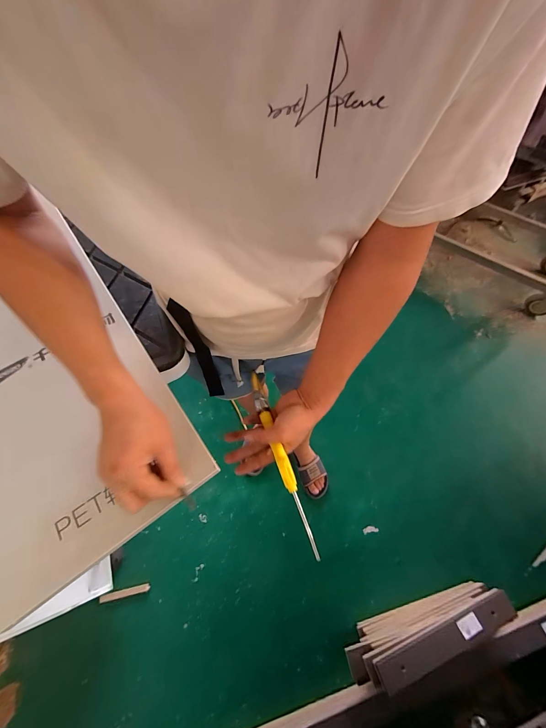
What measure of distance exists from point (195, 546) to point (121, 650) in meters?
0.36

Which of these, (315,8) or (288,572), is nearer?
(315,8)

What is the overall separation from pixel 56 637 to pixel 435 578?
1.36 m

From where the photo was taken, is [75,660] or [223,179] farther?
[75,660]

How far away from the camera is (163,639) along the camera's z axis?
3.144ft

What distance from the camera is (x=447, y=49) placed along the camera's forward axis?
0.16 metres

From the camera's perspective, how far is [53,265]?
0.31m

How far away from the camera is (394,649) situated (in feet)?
2.62

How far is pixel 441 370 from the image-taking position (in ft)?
5.06

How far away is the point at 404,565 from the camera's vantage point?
1.08 m

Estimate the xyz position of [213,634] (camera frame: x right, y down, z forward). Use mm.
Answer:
(-204, 930, 972)

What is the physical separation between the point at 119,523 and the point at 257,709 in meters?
1.05

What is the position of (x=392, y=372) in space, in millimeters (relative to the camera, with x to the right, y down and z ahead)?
(647, 46, 1536)

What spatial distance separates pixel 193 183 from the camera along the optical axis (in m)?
0.23

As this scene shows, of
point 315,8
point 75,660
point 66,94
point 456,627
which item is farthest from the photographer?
point 75,660

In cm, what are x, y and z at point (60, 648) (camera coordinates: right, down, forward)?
(-72.7, 97.1, 96.5)

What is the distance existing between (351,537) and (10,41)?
1.36 metres

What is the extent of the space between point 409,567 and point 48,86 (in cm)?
146.2

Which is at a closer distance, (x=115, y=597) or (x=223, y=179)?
(x=223, y=179)

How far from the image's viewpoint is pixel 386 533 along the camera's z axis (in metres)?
1.13

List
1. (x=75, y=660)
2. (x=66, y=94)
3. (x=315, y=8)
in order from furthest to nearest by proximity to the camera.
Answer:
(x=75, y=660)
(x=66, y=94)
(x=315, y=8)

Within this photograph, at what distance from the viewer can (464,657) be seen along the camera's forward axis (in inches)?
40.31

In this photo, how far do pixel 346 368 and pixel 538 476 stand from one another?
1.63 meters
